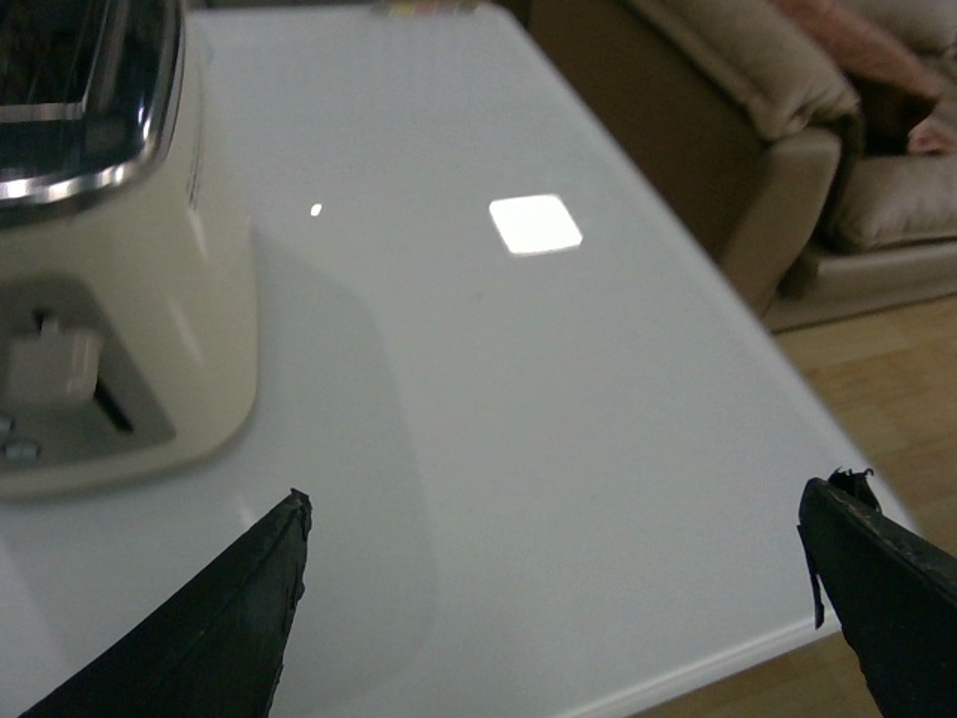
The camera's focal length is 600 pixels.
How far off are the gripper fingertips from the toaster? In meters, please. A rough figure will do. Answer in JSON.
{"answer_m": 0.22}

